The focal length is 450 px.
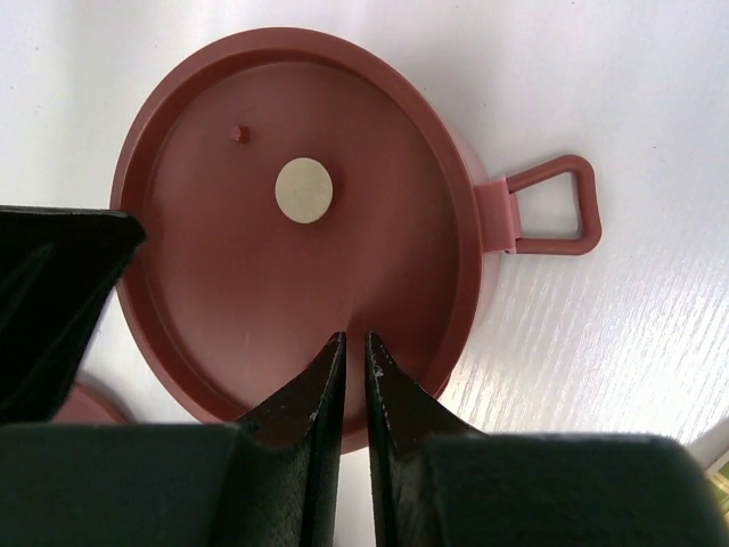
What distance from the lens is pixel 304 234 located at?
0.497ft

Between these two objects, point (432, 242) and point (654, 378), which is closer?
point (432, 242)

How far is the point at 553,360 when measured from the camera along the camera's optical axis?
188 millimetres

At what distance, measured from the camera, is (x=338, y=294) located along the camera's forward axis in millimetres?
150

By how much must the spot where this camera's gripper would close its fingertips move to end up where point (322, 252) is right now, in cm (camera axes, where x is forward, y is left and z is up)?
(0.1, 1.0, 2.8)

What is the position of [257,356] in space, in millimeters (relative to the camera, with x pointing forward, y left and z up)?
(167, 40, -29)

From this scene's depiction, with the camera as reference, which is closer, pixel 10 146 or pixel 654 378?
pixel 654 378

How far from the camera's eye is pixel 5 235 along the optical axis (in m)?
0.114

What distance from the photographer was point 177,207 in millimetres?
172

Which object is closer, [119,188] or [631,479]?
[631,479]

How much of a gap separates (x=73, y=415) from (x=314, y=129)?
0.282 m

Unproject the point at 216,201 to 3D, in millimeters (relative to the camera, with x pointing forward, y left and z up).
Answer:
(164, 54, 28)

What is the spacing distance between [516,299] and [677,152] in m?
0.080

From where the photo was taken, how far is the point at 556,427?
7.50 inches

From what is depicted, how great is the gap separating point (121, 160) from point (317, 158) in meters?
0.081

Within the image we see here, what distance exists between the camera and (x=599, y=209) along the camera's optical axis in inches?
6.87

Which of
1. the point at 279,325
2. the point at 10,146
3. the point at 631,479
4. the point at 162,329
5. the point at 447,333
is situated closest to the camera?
the point at 631,479

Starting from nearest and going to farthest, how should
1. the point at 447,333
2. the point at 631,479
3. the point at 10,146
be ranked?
1. the point at 631,479
2. the point at 447,333
3. the point at 10,146

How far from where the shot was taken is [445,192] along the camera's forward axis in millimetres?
129

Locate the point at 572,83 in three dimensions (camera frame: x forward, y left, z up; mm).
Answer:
(173, -81, 76)

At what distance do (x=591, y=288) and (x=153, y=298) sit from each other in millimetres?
179

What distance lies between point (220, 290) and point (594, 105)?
6.31 inches

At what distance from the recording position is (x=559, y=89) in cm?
17.5

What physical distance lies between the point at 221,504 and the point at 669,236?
0.614 ft

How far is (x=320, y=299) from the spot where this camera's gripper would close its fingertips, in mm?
17

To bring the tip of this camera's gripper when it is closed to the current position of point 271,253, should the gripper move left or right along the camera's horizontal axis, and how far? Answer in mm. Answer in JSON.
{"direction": "left", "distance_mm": 29}

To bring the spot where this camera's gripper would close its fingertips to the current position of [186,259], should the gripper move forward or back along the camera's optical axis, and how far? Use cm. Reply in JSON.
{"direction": "forward", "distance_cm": 2.5}
